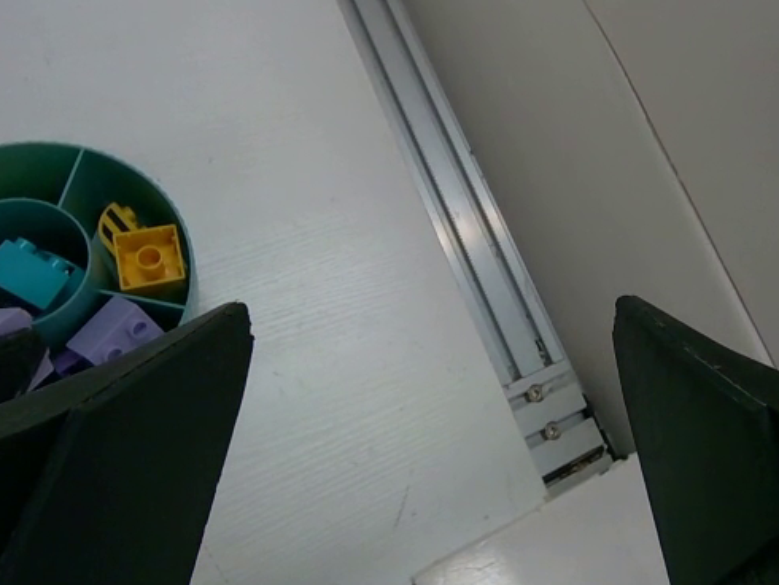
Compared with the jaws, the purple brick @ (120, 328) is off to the left.
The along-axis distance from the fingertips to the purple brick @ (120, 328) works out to 7cm.
